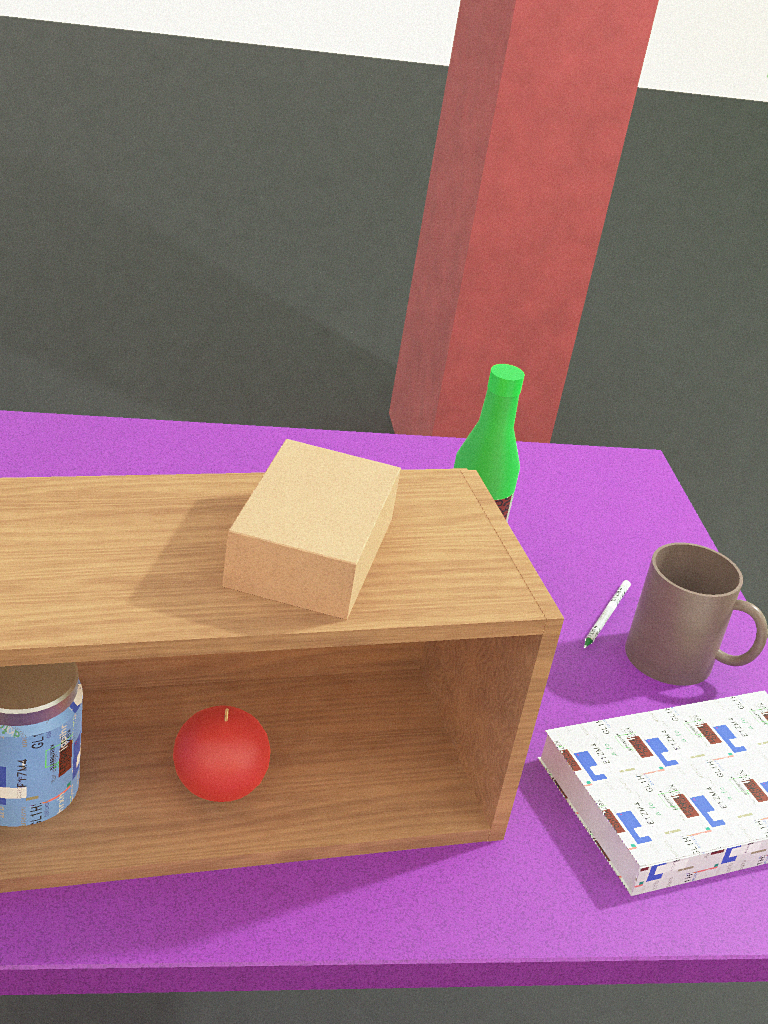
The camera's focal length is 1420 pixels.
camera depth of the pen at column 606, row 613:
1356 millimetres
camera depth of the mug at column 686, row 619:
1252 millimetres
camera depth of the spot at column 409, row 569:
1001 millimetres
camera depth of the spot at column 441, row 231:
2669 millimetres
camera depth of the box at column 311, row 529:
941 millimetres
